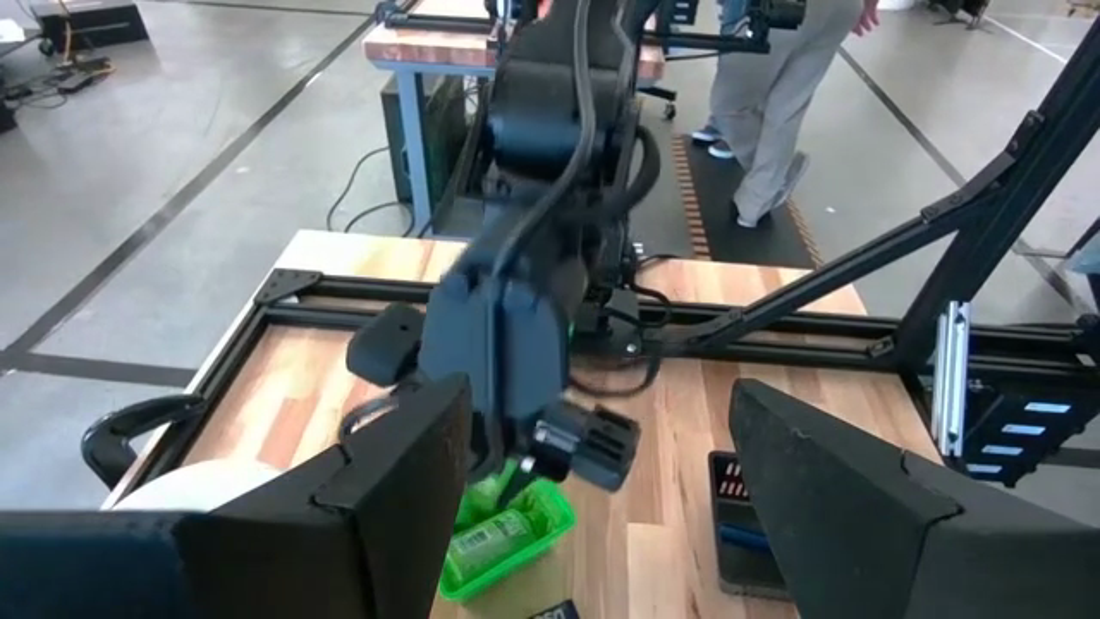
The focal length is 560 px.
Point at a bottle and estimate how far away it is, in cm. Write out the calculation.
Position in the image: (502, 535)
Edges: (473, 526), (496, 562)
Size in pixels = sqrt((496 - 473)**2 + (562 - 526)**2) = 43 px
True size ~ 3.2 cm
Depth = focal length * true size / size in pixels = 560 * 3.2 / 43 = 41.7 cm
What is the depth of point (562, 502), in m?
0.44
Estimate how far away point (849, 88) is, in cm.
382.3
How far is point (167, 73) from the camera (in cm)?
345.0
